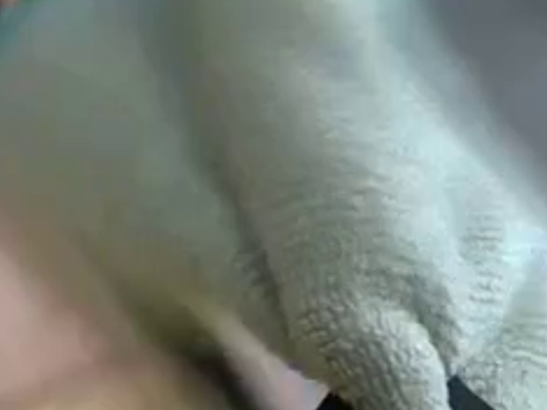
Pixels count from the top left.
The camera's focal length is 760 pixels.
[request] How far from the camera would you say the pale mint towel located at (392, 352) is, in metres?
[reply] The camera is 0.089 metres from the pale mint towel located at (392, 352).
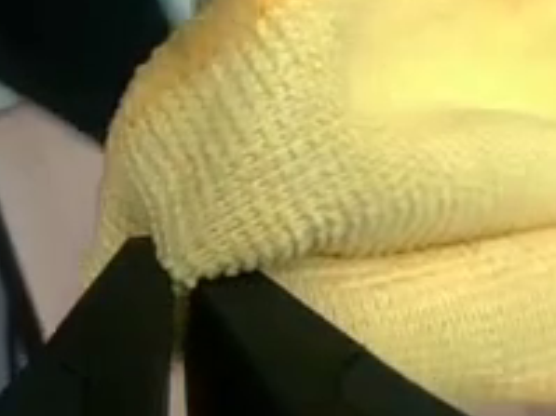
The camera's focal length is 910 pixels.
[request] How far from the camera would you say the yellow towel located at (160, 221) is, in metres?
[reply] The camera is 0.104 metres from the yellow towel located at (160, 221).
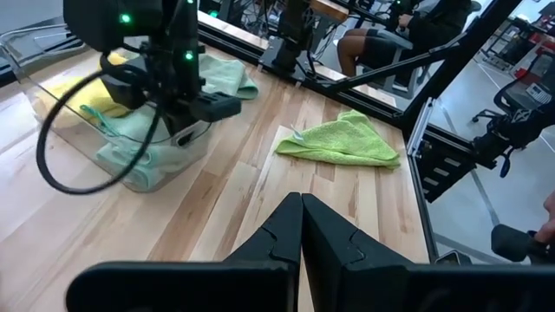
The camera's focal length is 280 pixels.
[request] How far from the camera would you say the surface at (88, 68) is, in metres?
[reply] The camera is 0.504 metres from the surface at (88, 68).
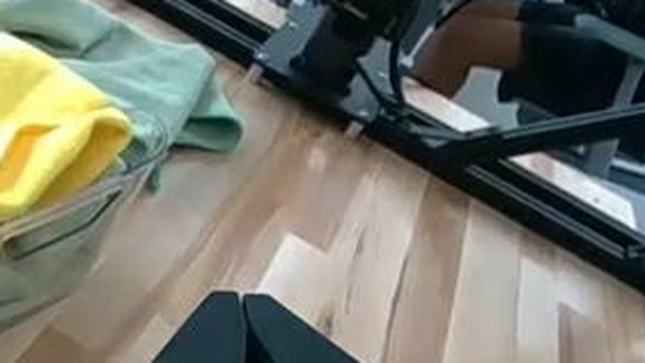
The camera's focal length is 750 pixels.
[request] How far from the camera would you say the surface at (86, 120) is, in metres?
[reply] The camera is 0.355 metres from the surface at (86, 120).
